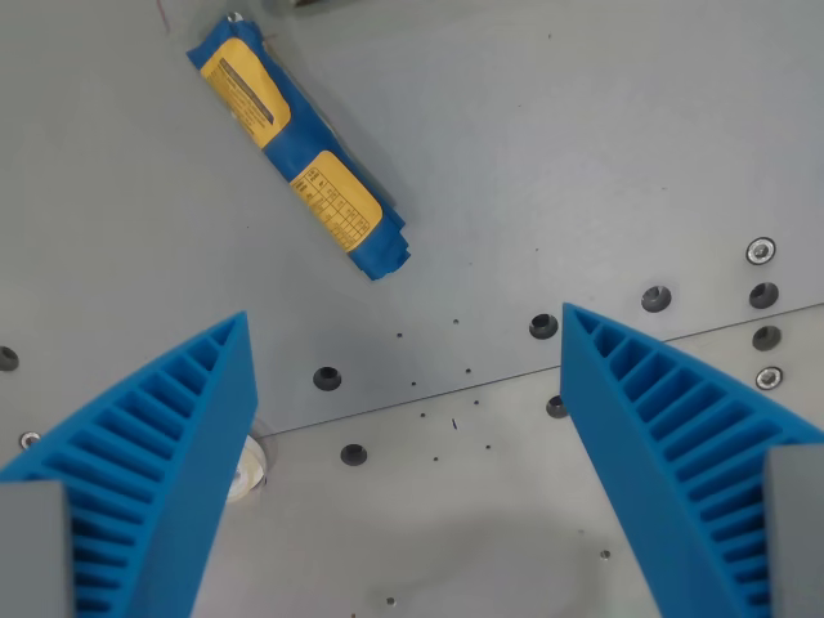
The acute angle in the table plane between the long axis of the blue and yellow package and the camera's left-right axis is 53°.
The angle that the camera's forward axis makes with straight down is 25°.
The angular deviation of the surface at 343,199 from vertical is 64°.
